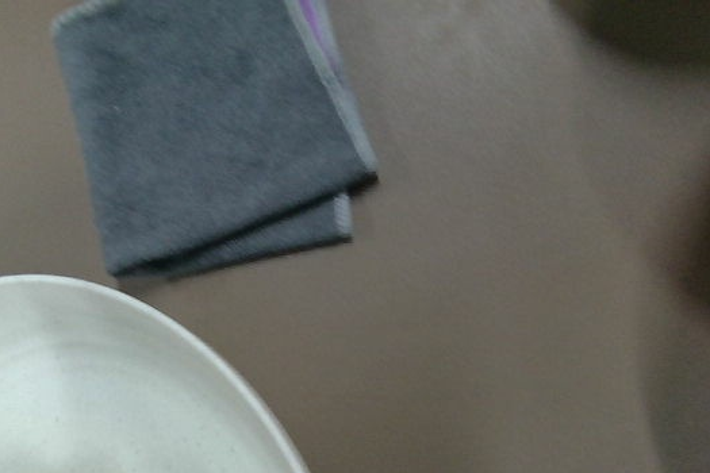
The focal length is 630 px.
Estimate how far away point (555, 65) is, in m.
0.25
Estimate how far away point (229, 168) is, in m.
0.28
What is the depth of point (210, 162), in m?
0.28
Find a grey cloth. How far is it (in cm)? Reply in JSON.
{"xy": [223, 138], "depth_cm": 28.0}
